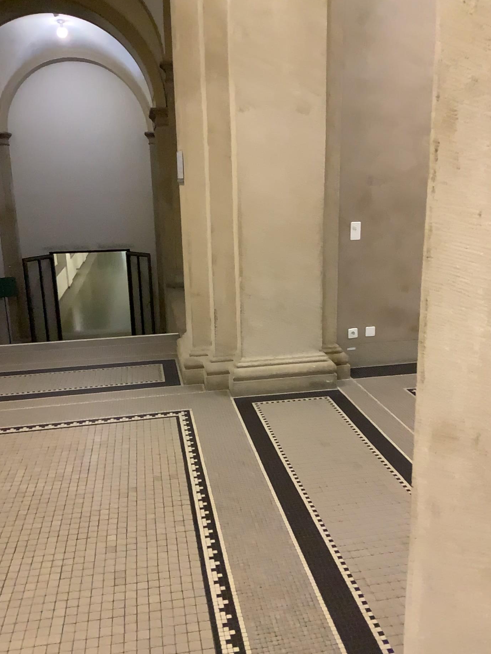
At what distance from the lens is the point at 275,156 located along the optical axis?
4.01 metres

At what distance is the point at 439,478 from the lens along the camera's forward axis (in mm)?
1073

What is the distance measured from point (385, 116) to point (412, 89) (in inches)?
11.6

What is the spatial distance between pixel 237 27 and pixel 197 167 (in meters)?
1.00

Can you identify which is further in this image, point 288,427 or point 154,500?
point 288,427

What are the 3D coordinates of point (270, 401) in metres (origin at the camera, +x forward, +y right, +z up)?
(4.21, 0.18, -0.54)

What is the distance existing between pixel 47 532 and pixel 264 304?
7.29ft

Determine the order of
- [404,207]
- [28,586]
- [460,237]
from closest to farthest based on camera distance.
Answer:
[460,237] → [28,586] → [404,207]

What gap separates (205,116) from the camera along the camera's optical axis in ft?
13.4

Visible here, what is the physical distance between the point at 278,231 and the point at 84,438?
1.95 metres

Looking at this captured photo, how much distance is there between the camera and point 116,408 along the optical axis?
13.5 feet

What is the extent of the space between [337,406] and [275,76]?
2331mm

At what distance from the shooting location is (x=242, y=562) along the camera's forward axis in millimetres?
2439

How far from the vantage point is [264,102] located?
154 inches

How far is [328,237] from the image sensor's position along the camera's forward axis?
4426 mm

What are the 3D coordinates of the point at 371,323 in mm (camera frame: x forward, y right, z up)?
(4834, 1070, 34)

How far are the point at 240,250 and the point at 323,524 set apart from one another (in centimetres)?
213

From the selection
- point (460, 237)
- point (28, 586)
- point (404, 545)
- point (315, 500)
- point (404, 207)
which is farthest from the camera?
point (404, 207)

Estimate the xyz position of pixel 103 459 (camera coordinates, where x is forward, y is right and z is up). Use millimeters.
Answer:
(3351, -829, -776)

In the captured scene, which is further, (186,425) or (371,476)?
(186,425)

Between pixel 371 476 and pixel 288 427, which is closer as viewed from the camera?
pixel 371 476

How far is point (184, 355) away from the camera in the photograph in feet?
15.8

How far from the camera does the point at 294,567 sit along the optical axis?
238cm
